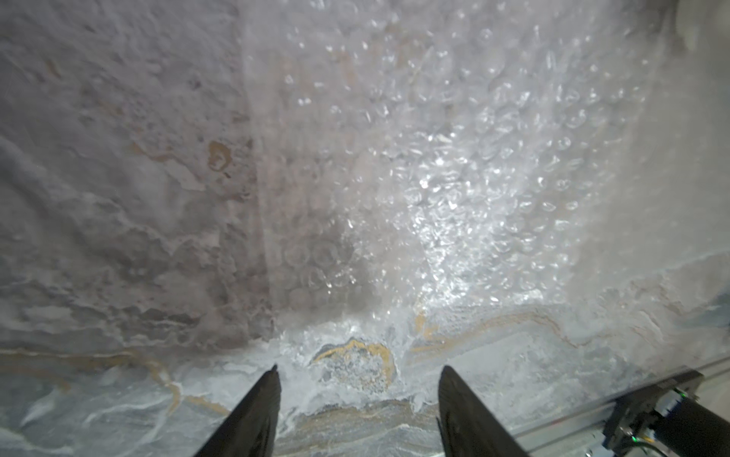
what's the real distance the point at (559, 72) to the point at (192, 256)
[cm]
17.5cm
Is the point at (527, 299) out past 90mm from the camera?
yes
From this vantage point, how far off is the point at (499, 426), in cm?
6.5cm
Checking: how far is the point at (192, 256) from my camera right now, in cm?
9.1cm
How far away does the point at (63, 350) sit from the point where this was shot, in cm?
8.6cm
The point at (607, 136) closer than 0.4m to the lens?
yes
